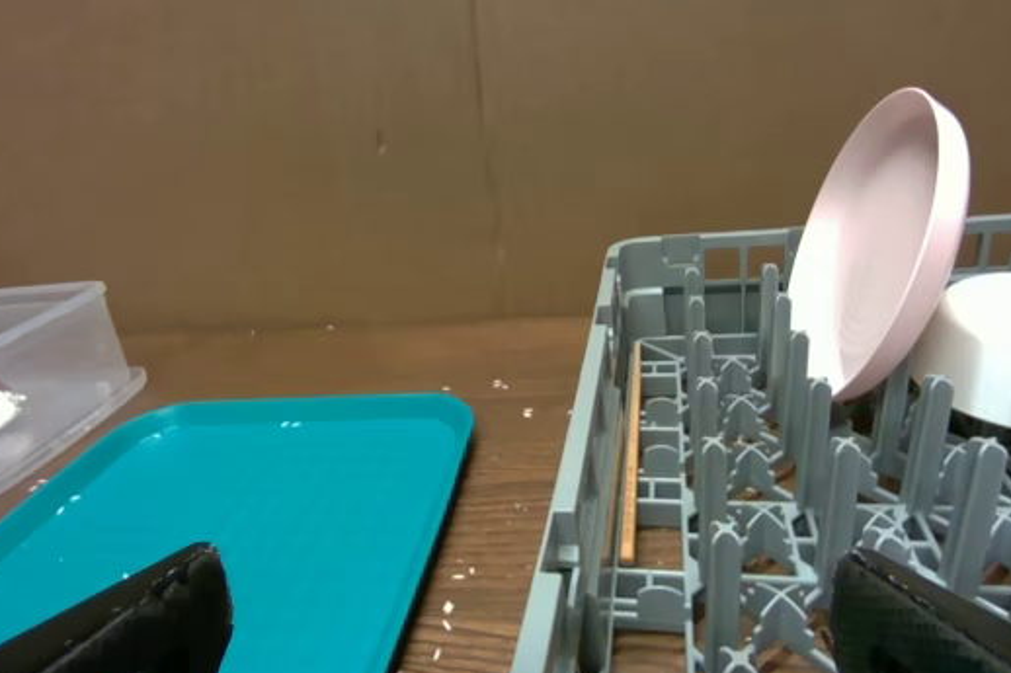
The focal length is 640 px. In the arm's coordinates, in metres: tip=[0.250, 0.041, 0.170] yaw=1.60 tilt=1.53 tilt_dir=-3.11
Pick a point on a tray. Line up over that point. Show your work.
Tray: pixel (305, 480)
Spot straight below the gripper: below the picture
Error right in the picture: about -0.178 m
Error up in the picture: about 0.277 m
Picture right, in the arm's axes = (cos(yaw), sin(yaw)) = (cos(1.60), sin(1.60)) = (-0.029, 1.000)
Picture up, in the arm's axes = (-sin(yaw), cos(yaw)) = (-1.000, -0.029)
Move = error right * picture right + error up * picture up = -0.178 * (-0.029, 1.000) + 0.277 * (-1.000, -0.029) = (-0.272, -0.186) m
Goal = tip + move = (0.250, 0.041) + (-0.272, -0.186) = (-0.022, -0.145) m
Length of the move = sqrt((-0.272)^2 + (-0.186)^2) = 0.330 m
Lined up before the move (within 0.02 m)? 0.330 >= 0.02, so no
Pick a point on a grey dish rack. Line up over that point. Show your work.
Grey dish rack: pixel (916, 486)
Spot straight below the gripper: below the picture
Error right in the picture: about 0.175 m
Error up in the picture: about 0.181 m
Picture right, in the arm's axes = (cos(yaw), sin(yaw)) = (cos(1.60), sin(1.60)) = (-0.029, 1.000)
Picture up, in the arm's axes = (-sin(yaw), cos(yaw)) = (-1.000, -0.029)
Move = error right * picture right + error up * picture up = 0.175 * (-0.029, 1.000) + 0.181 * (-1.000, -0.029) = (-0.186, 0.170) m
Goal = tip + move = (0.250, 0.041) + (-0.186, 0.170) = (0.064, 0.211) m
Length of the move = sqrt((-0.186)^2 + 0.170^2) = 0.252 m
Lined up before the move (within 0.02 m)? 0.252 >= 0.02, so no
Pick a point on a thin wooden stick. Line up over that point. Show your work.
Thin wooden stick: pixel (635, 418)
Spot straight below the gripper: below the picture
Error right in the picture: about 0.049 m
Error up in the picture: about 0.280 m
Picture right, in the arm's axes = (cos(yaw), sin(yaw)) = (cos(1.60), sin(1.60)) = (-0.029, 1.000)
Picture up, in the arm's axes = (-sin(yaw), cos(yaw)) = (-1.000, -0.029)
Move = error right * picture right + error up * picture up = 0.049 * (-0.029, 1.000) + 0.280 * (-1.000, -0.029) = (-0.281, 0.041) m
Goal = tip + move = (0.250, 0.041) + (-0.281, 0.041) = (-0.031, 0.082) m
Length of the move = sqrt((-0.281)^2 + 0.041^2) = 0.284 m
Lined up before the move (within 0.02 m)? 0.284 >= 0.02, so no
